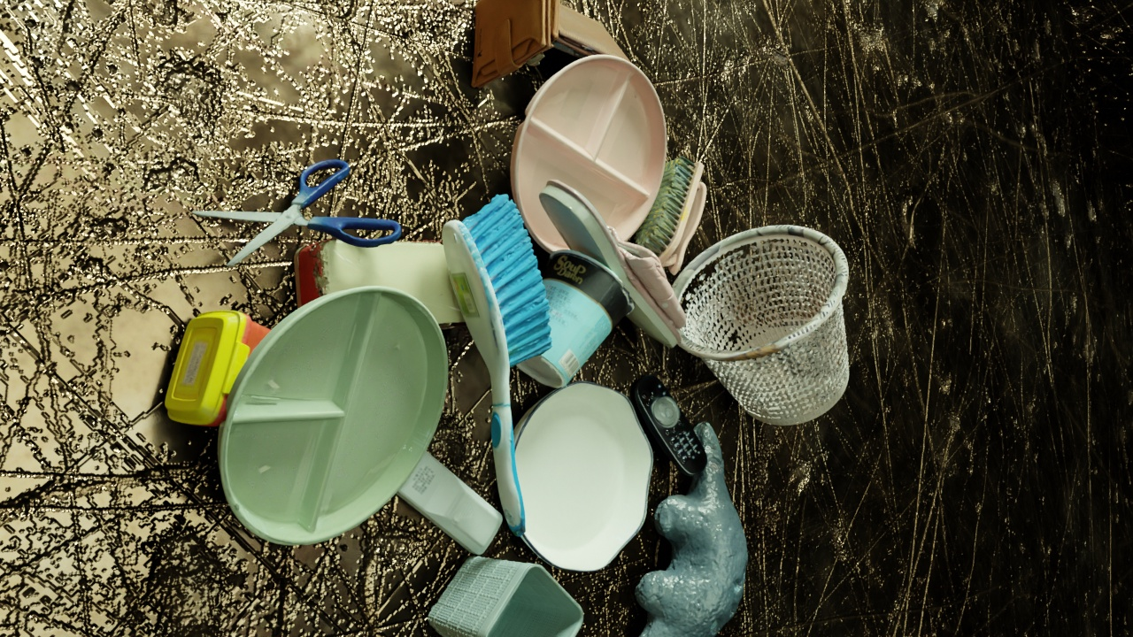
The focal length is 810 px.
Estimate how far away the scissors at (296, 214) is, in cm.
70.0
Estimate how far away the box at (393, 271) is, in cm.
75.5
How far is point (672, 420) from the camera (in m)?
0.992
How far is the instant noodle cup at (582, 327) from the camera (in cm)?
87.3
